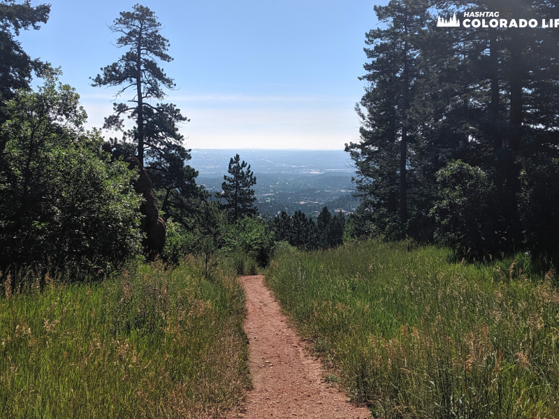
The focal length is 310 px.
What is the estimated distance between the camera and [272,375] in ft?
14.4

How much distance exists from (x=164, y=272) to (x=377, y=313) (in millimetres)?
4919

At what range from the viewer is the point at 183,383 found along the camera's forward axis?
11.0ft

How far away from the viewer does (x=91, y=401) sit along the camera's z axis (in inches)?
102

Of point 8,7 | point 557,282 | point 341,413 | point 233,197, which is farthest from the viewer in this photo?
point 233,197

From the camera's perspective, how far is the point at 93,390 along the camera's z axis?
8.85ft

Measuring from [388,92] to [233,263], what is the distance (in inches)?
610

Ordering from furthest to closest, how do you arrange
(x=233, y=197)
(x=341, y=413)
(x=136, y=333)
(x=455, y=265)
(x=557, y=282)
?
(x=233, y=197) → (x=455, y=265) → (x=557, y=282) → (x=136, y=333) → (x=341, y=413)

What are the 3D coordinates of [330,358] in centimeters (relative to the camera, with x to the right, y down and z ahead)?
(75, 220, 457)

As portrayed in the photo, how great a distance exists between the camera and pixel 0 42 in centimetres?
1374

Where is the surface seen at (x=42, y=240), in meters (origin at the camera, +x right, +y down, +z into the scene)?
(-4.83, 0.63, 6.13)

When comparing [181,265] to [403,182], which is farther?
[403,182]

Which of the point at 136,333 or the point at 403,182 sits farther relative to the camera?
the point at 403,182

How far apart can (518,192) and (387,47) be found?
15448 mm

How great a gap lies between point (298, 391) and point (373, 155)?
882 inches

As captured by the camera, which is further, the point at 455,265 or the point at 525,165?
the point at 525,165

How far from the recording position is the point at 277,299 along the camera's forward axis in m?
8.61

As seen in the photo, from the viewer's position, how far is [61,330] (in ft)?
12.3

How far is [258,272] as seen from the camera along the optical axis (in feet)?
49.3

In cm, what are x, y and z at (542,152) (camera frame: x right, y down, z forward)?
(903, -196, 1086)

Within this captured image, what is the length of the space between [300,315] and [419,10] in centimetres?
2139

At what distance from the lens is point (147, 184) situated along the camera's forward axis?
39.0 feet

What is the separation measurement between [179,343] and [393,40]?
2284cm
